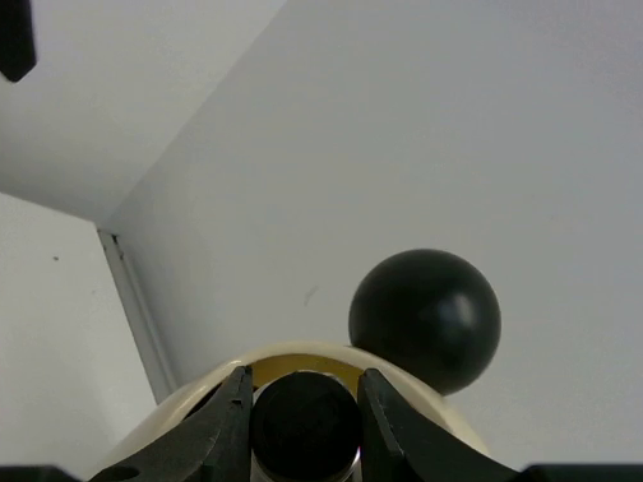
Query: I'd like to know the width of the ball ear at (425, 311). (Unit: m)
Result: I'd put it at 0.069 m.
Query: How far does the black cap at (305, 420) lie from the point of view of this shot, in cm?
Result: Maybe 12.9 cm.
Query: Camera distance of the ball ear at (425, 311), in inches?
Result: About 8.7 in.
